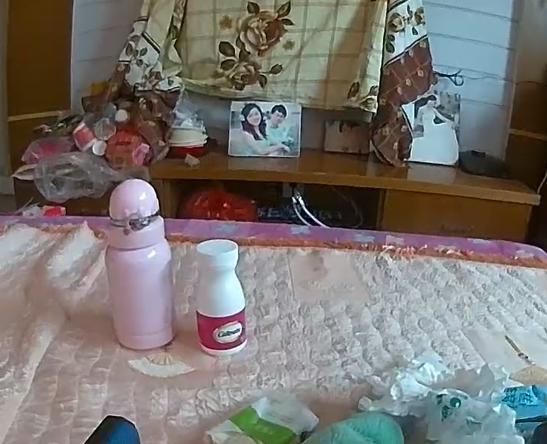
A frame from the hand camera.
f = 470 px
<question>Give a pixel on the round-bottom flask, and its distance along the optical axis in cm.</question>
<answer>no round-bottom flask in view</answer>
<question>distance from camera to the spot at column 221, row 411?</question>
<answer>around 36.6 cm</answer>
<question>Give the pixel coordinates of a white pill bottle.</question>
<answer>column 219, row 299</answer>
<question>How far away does the spot at column 338, row 151 sit from the point where this was shot?</question>
<answer>around 173.6 cm</answer>
<question>Where in the image do you see the pink flask, and how far from the camera (in cm)?</question>
<answer>column 138, row 265, 42.5 cm</answer>
